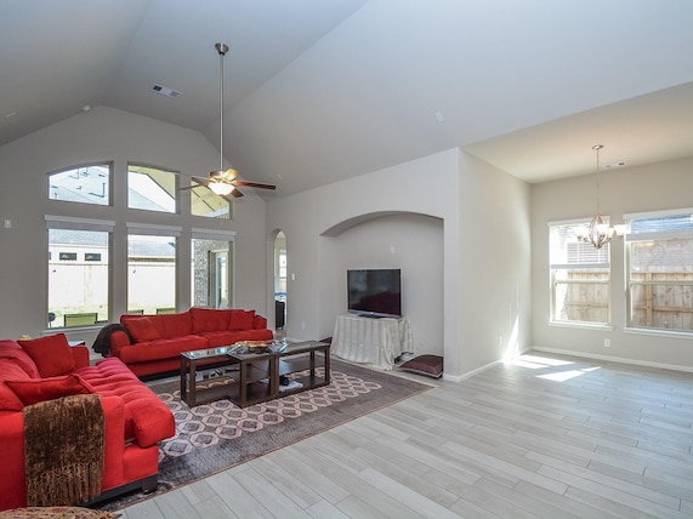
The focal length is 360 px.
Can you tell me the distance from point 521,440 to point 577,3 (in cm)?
376

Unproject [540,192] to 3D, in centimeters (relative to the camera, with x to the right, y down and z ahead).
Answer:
(369, -128, 670)

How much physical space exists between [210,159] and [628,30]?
7215 mm

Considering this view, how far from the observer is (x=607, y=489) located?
244 cm

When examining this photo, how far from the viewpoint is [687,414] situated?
3650 millimetres

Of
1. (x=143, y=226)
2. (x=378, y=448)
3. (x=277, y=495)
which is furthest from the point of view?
(x=143, y=226)

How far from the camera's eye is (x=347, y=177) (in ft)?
21.5

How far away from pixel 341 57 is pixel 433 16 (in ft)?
4.24

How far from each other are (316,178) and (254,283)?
2.94 m

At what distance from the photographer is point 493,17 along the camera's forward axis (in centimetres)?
325

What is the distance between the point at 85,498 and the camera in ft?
7.14

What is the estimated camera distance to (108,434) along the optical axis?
2.30 meters

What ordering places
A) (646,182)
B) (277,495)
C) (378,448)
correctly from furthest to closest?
(646,182) → (378,448) → (277,495)

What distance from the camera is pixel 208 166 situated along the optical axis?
782cm

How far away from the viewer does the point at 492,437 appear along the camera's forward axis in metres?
3.23

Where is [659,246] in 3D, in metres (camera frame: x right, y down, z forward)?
(4.93, -0.20, 5.48)

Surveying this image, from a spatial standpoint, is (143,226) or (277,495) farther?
(143,226)

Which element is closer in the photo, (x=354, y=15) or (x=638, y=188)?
(x=354, y=15)

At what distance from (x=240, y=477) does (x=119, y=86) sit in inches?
236

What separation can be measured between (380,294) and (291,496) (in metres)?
4.05

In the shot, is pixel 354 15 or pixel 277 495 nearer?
pixel 277 495

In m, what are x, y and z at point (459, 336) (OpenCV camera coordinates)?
(1.55, 1.05, 4.86)

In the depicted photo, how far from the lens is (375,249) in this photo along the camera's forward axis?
271 inches
